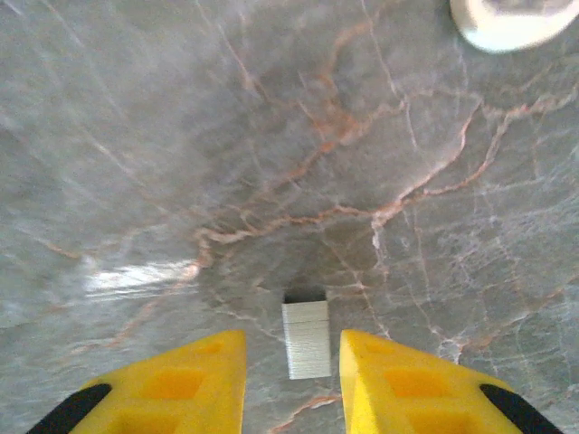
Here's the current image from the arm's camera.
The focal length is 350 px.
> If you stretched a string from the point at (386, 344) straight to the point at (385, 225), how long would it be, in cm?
3.1
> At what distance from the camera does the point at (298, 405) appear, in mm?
117
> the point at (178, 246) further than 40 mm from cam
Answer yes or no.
Yes
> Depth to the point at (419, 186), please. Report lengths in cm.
9.4
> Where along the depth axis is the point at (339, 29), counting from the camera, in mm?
81
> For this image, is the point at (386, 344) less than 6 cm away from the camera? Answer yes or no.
No
